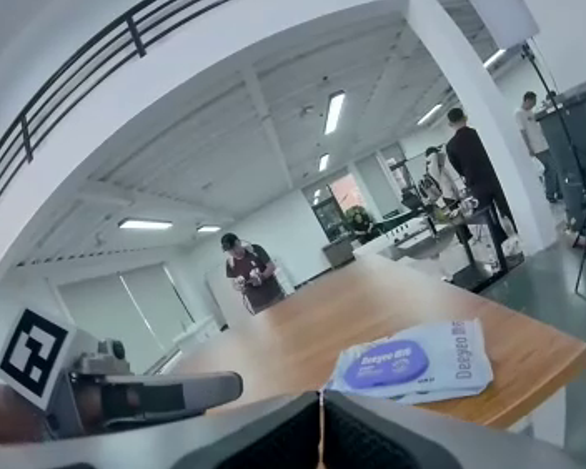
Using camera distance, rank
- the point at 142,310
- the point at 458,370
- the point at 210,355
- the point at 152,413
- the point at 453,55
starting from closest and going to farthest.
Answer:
the point at 152,413 < the point at 458,370 < the point at 210,355 < the point at 453,55 < the point at 142,310

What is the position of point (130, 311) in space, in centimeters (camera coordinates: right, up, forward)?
(-343.6, -152.1, 466.3)

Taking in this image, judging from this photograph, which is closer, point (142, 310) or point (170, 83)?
point (170, 83)

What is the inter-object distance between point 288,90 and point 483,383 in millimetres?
3430

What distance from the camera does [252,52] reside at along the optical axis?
5.809 ft

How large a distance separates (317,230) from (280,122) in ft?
8.025

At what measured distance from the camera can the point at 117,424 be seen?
0.446 feet

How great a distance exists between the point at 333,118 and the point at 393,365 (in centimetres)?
384.0

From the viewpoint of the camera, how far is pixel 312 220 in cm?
541.6

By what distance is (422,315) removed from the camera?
394 millimetres

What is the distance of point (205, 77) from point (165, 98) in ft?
1.133

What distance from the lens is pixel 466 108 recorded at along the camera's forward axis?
1.746 m

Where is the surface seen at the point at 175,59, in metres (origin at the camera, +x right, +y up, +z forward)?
(-0.924, 1.380, 1.719)

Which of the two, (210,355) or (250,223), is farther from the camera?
(250,223)

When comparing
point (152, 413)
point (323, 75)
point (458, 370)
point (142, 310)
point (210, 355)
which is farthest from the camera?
point (142, 310)

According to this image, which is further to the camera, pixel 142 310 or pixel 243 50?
pixel 142 310

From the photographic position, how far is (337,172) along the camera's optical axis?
17.603 feet

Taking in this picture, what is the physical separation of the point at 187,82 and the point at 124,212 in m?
2.636

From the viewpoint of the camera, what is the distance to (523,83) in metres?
3.112

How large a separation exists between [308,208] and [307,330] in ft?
15.968

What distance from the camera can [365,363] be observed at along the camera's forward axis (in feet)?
0.997

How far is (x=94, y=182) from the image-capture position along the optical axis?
2.433m

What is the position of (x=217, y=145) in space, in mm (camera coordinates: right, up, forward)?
(-1057, 1248, 3427)
